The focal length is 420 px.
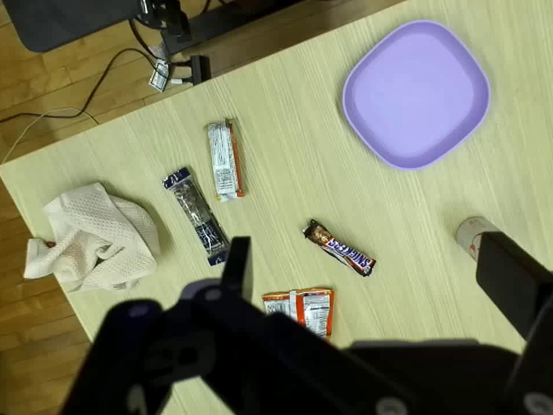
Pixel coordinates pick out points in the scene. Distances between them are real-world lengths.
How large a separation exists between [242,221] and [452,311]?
38.2cm

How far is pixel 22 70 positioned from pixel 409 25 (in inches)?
51.08

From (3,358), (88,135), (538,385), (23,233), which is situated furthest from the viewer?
(3,358)

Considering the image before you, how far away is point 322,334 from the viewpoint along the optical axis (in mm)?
694

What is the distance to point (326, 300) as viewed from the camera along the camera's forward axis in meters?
0.689

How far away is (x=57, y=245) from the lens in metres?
0.660

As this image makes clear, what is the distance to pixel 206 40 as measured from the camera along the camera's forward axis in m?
1.230

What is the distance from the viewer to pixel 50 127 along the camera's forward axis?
56.30 inches

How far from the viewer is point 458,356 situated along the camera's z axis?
9.1 centimetres

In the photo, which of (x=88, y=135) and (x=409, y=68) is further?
(x=88, y=135)

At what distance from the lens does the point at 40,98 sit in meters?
1.405

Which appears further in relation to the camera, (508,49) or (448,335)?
(448,335)

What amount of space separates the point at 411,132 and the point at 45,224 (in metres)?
0.609

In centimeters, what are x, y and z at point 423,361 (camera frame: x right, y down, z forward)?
(3.2, 3.3, 9.1)

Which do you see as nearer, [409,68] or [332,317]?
[409,68]

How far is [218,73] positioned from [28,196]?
2.551ft

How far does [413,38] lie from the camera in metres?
0.592

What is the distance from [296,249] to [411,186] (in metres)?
0.207

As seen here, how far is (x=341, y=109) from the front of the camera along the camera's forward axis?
62.9 cm

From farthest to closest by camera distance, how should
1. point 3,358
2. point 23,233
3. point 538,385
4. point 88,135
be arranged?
1. point 3,358
2. point 23,233
3. point 88,135
4. point 538,385

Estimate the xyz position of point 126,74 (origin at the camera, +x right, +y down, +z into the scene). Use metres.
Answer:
(-0.477, -0.425, 1.357)

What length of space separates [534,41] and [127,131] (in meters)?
0.607

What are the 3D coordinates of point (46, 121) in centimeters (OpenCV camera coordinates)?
(-76.6, -28.7, 142.6)
